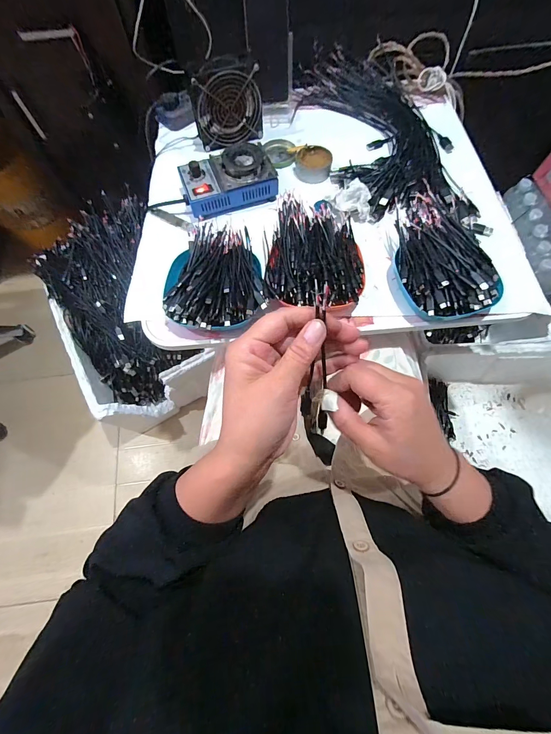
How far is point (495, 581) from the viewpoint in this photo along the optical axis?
248 millimetres

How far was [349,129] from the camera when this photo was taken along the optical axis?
63.0 cm

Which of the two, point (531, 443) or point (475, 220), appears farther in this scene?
point (531, 443)

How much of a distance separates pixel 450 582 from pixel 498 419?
649mm

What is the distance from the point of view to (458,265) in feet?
1.440

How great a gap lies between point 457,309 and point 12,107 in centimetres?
95.3

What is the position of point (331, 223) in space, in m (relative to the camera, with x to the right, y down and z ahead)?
(0.084, -0.217, 0.487)

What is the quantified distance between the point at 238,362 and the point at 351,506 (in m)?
0.186

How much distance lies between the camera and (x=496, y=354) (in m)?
0.687

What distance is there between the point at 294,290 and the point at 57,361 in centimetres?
103.5

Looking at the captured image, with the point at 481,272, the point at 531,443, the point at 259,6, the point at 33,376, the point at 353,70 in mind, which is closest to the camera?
the point at 481,272

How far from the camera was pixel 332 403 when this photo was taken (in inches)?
10.28

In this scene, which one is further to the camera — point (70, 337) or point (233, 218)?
point (70, 337)

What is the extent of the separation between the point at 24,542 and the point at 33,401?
0.437m

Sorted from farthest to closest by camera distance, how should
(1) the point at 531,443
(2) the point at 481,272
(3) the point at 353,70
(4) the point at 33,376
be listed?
(4) the point at 33,376, (1) the point at 531,443, (3) the point at 353,70, (2) the point at 481,272

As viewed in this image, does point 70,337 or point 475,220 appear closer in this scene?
point 475,220

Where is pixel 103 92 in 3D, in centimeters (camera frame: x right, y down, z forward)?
(-34.1, -54.4, 64.1)

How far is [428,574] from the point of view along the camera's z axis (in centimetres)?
26.0

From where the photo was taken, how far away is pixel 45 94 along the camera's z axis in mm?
656

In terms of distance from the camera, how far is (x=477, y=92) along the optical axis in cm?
87.5

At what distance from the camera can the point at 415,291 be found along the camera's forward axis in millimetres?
438

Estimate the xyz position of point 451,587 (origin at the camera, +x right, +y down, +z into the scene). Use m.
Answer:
(0.135, 0.170, 0.250)

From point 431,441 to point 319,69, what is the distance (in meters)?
0.772
